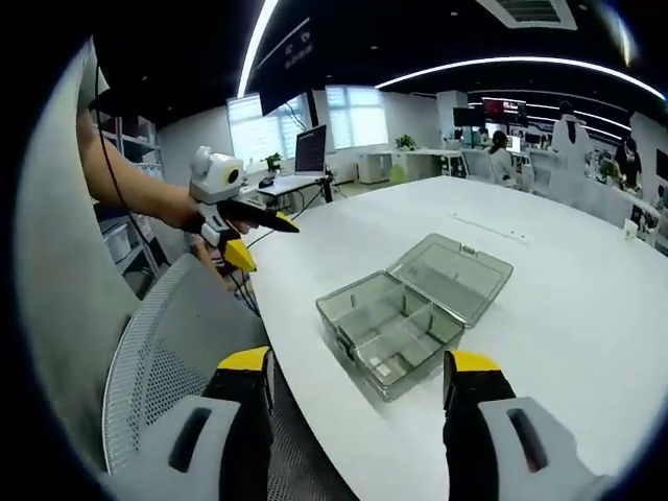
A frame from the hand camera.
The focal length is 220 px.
Prompt: Calculate the distance from the point at (180, 244) to the point at (212, 184). Report lengths in cm.
Response: 118.8 cm

Prompt: What depth would a depth sensor at the camera report for the point at (212, 184) in cm?
Response: 25.0 cm

Prompt: What is the depth value of the point at (338, 151) in cm?
Response: 436.5 cm

Prompt: The point at (384, 220) or the point at (180, 244), farther from camera?
Response: the point at (180, 244)

Prompt: Less than 40 cm between the lens and the point at (244, 319)? Answer yes or no.
Response: yes

Prompt: What is the Euclidean distance between the point at (338, 151) and the point at (395, 292) in cm?
Response: 466.8 cm

Prompt: What's the depth to the point at (530, 289) in cm?
Response: 29.4 cm

